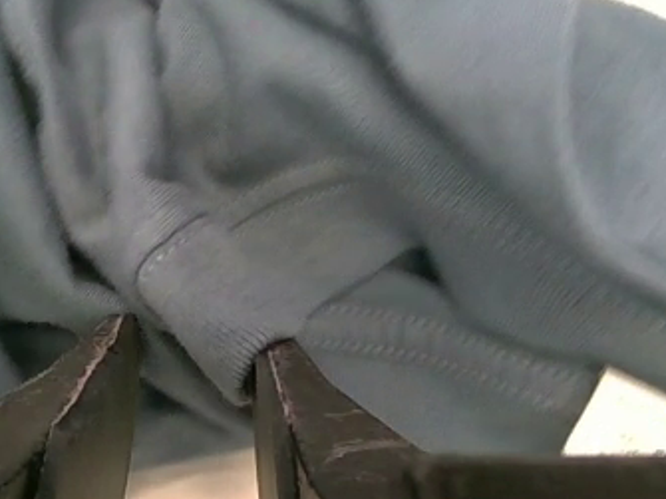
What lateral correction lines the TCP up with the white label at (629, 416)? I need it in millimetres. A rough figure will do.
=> right by 80
